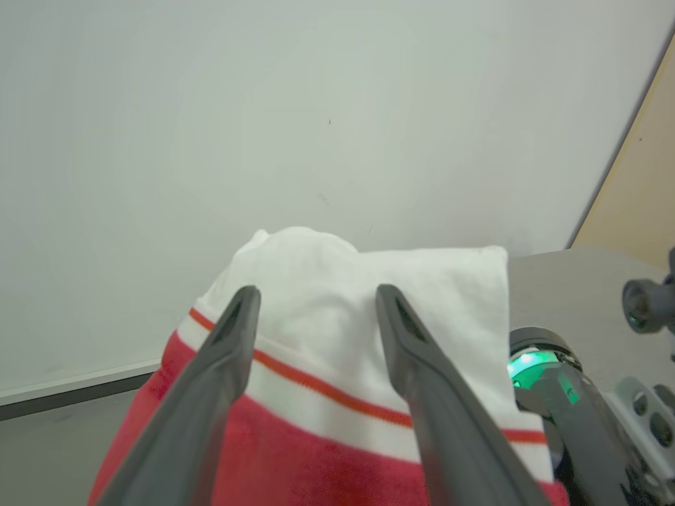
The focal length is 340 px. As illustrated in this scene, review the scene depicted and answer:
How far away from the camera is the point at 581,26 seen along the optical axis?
1040 millimetres

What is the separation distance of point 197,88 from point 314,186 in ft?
1.00

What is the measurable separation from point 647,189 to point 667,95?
0.33 metres

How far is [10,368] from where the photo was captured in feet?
1.82

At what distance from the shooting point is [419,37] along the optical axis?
2.497 ft

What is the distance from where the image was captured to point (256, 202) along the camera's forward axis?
0.71 meters

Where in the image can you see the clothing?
[337,280]

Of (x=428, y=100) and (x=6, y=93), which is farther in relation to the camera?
(x=428, y=100)

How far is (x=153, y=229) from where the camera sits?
611 mm

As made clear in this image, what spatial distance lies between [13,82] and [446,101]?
2.813 feet

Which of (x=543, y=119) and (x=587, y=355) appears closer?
(x=587, y=355)

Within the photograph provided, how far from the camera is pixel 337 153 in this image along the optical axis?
2.529 ft

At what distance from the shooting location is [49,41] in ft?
1.41

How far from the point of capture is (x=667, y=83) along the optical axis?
1.24m

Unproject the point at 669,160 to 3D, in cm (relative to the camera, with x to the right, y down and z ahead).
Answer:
(117.4, -32.8, 126.7)

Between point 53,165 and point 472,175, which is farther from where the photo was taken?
point 472,175

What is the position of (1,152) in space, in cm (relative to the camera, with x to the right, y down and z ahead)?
(-48.1, -14.7, 44.3)

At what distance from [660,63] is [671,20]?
6.23 inches
